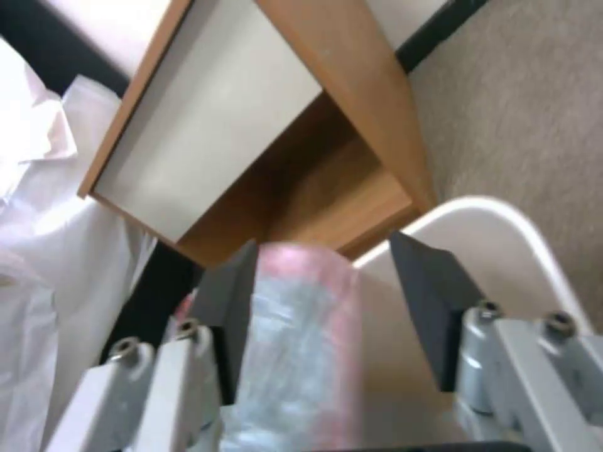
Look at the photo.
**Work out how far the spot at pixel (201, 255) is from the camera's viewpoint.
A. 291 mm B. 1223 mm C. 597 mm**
C

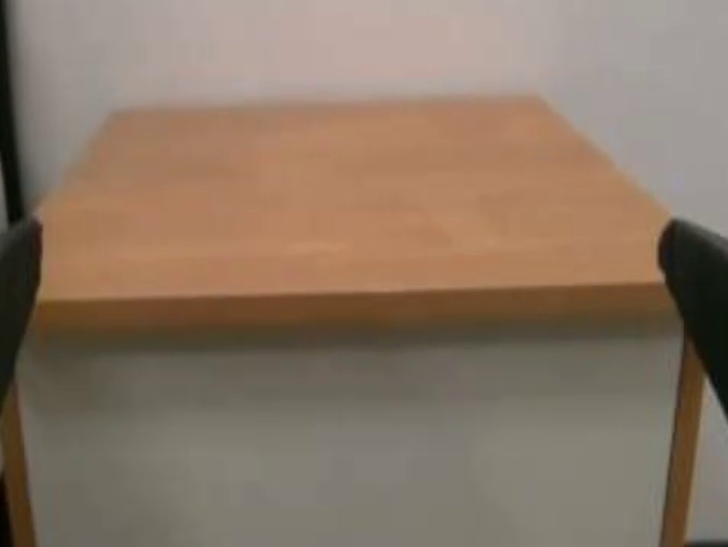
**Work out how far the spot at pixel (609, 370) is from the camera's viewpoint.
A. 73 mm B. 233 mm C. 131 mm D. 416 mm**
D

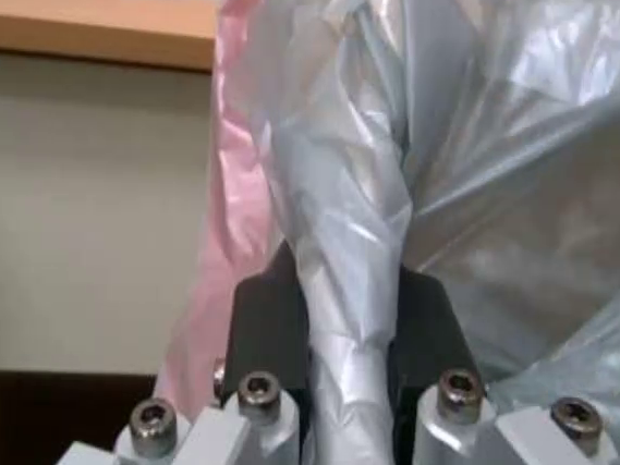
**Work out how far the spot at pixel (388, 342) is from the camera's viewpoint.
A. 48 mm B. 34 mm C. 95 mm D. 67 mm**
C

